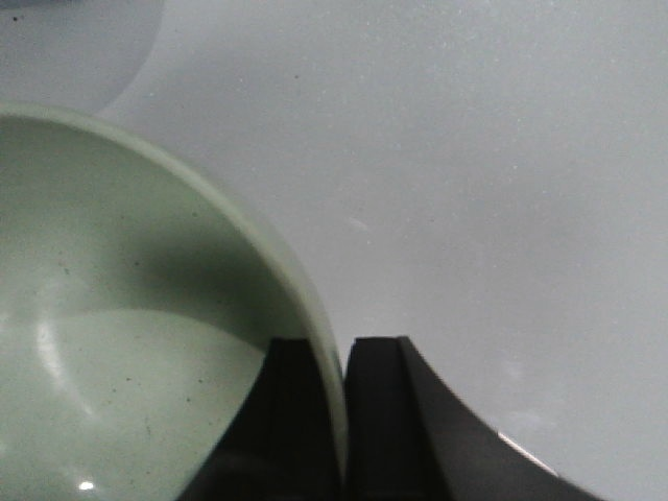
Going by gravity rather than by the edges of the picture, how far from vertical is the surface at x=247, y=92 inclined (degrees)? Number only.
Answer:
90
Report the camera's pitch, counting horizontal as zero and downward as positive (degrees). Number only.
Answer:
79
